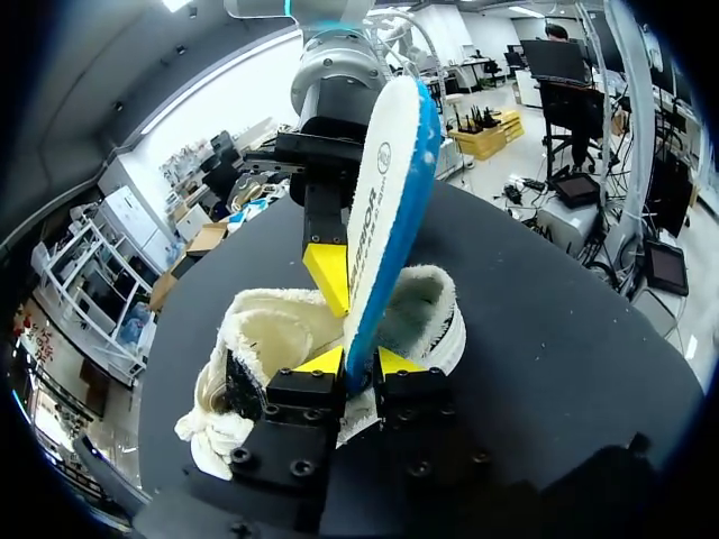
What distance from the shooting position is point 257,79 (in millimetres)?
3099

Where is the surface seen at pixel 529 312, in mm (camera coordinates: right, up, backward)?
(128, -38, -146)

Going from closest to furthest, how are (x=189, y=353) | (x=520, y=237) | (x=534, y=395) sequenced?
(x=534, y=395) → (x=520, y=237) → (x=189, y=353)

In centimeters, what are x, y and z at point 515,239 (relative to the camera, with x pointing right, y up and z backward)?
(15.0, 2.3, -19.7)

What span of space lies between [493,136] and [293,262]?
220.1 centimetres

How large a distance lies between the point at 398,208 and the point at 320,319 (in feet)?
0.332

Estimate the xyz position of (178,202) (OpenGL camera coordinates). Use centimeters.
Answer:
(-339.2, 111.8, -331.1)

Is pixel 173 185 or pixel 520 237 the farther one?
pixel 173 185

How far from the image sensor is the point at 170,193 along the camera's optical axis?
3.421m

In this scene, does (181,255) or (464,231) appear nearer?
(464,231)

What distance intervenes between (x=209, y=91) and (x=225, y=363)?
16.581 feet

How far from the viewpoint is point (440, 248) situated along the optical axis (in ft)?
0.754

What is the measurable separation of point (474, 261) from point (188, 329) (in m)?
0.455

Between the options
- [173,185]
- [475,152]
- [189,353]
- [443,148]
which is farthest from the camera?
[173,185]

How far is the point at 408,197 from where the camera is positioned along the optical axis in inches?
2.38

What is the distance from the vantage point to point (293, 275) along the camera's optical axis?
30.1 centimetres

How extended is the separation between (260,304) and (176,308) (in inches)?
18.89

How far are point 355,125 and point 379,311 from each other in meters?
0.122

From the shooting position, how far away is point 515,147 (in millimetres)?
1745

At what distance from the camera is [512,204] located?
1.268 m

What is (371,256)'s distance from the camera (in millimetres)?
81

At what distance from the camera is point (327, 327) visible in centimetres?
14.5

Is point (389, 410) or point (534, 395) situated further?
point (534, 395)
